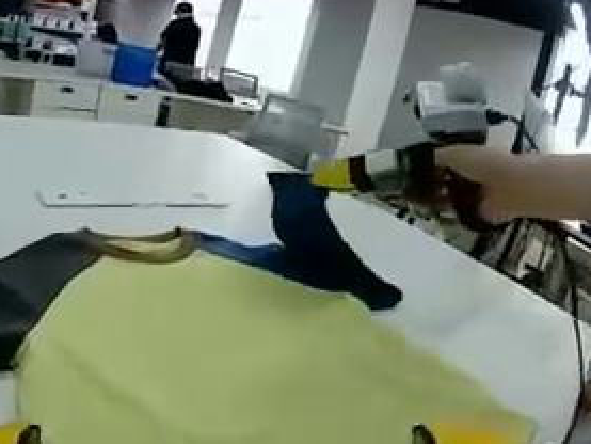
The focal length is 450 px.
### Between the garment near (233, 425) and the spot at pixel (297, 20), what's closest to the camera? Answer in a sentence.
Measured from the camera, the closer of the garment near (233, 425) and the spot at pixel (297, 20) is the garment near (233, 425).

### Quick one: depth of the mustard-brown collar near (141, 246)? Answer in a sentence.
The mustard-brown collar near (141, 246) is at a depth of 450mm.

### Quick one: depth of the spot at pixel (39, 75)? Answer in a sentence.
The distance from the camera to the spot at pixel (39, 75) is 2020mm.

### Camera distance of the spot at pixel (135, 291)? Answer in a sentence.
Seen from the camera, the spot at pixel (135, 291) lies at a depth of 368mm.

